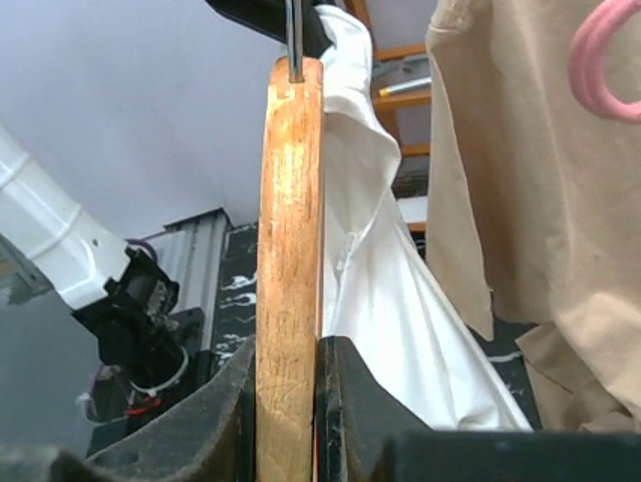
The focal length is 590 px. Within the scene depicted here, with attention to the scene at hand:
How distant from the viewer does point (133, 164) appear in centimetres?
83.6

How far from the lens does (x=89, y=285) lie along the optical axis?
52.6cm

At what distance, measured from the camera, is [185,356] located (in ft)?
2.059

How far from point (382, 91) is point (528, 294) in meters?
0.345

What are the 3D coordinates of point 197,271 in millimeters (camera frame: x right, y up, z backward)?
(-162, -41, -785)

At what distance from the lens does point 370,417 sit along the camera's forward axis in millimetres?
87

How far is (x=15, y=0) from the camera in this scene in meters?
0.709

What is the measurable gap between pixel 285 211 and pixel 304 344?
2.4cm

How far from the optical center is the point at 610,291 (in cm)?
33.5

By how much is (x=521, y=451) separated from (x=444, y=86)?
10.78 inches

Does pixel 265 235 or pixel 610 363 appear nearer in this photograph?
pixel 265 235

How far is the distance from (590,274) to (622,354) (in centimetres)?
5.1

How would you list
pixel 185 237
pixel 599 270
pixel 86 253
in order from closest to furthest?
pixel 599 270 → pixel 86 253 → pixel 185 237

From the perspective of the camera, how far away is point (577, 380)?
0.460 meters

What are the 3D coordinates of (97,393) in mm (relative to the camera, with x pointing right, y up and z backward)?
(-249, -171, -653)

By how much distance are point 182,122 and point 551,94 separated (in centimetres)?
60.7

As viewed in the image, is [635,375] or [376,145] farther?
[635,375]

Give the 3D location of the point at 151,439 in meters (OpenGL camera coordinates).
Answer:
(-0.023, -0.027, -0.079)

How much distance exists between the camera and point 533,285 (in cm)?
34.5

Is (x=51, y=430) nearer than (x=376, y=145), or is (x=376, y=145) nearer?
(x=376, y=145)

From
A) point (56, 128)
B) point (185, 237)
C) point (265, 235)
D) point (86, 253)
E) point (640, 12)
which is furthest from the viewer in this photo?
point (185, 237)

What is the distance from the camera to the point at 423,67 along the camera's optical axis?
673 millimetres
